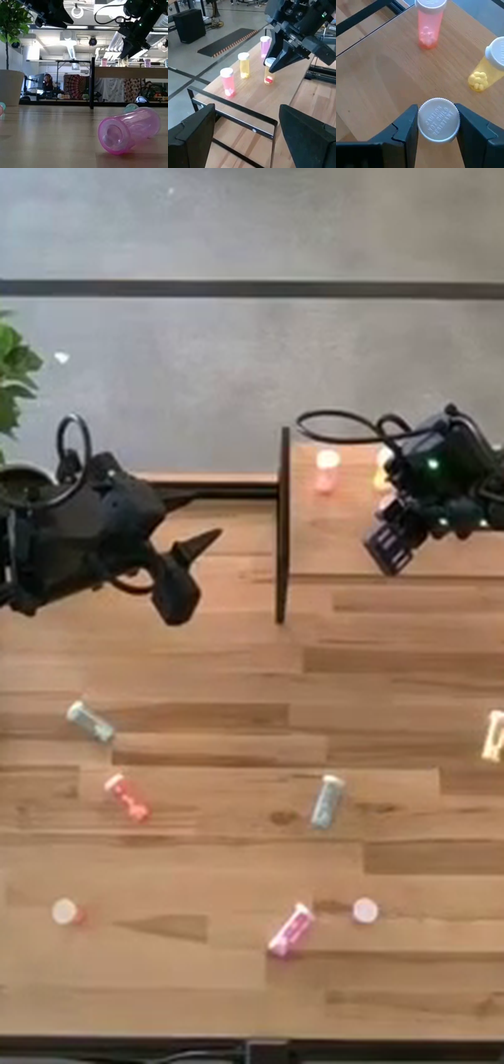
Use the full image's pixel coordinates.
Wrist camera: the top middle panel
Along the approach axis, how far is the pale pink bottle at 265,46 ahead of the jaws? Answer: 0.354m
